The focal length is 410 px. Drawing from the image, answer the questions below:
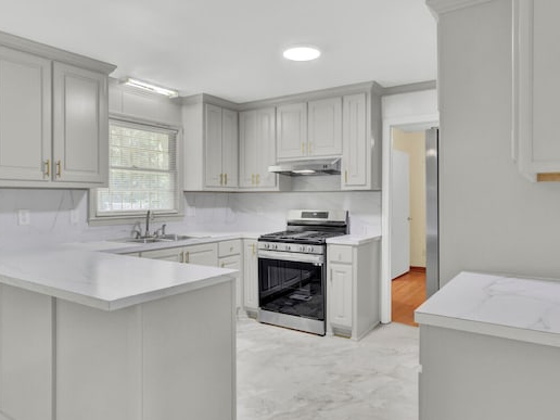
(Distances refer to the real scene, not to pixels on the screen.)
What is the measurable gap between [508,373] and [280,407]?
1571mm

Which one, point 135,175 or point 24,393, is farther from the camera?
point 135,175

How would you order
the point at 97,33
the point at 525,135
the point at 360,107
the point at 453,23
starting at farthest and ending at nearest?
the point at 360,107, the point at 97,33, the point at 453,23, the point at 525,135

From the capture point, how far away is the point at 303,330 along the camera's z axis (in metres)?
3.87

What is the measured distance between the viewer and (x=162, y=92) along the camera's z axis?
3.94m

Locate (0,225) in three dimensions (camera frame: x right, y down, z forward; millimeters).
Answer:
(-2044, 112, 2920)

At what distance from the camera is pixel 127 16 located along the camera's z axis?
2.43 meters

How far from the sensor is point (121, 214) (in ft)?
12.5

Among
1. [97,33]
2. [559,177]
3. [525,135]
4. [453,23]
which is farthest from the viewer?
[97,33]

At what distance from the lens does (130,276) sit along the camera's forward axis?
185 cm

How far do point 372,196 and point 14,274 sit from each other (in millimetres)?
3220

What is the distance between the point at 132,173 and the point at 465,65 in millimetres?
3144

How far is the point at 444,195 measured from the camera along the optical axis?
1.98m

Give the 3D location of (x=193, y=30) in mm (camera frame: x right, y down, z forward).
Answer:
(-561, -1159, 2648)

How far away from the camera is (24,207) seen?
307 centimetres

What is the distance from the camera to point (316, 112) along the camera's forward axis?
419 centimetres

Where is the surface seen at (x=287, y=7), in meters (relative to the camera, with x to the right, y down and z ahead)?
(0.04, -1.16, 2.36)

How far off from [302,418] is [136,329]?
1222 millimetres

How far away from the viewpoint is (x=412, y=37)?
2.81 m

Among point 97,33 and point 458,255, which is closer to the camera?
point 458,255

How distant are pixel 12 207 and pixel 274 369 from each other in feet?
7.51

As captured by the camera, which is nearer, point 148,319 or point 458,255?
point 148,319

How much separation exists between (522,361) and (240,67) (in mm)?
2941
